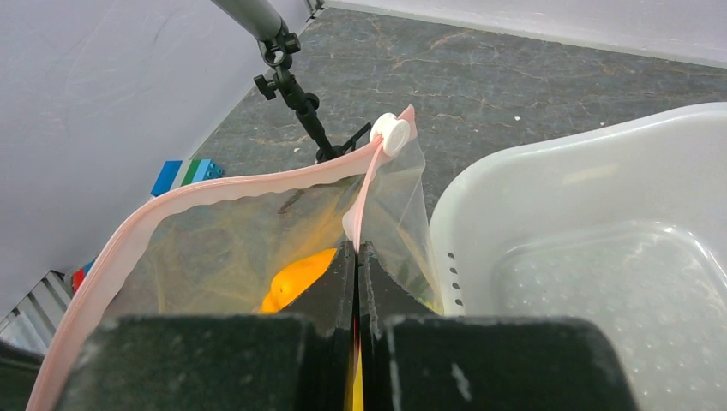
**For the spot at pixel 33,112 and the spot at pixel 188,374, whose distance to the camera is larger?**
The spot at pixel 33,112.

**For the spot at pixel 714,160 and the spot at pixel 118,104, whose distance to the camera is larger?**
The spot at pixel 118,104.

**For the spot at pixel 38,120 and the spot at pixel 670,160, whose distance to the camera is larger?**
The spot at pixel 38,120.

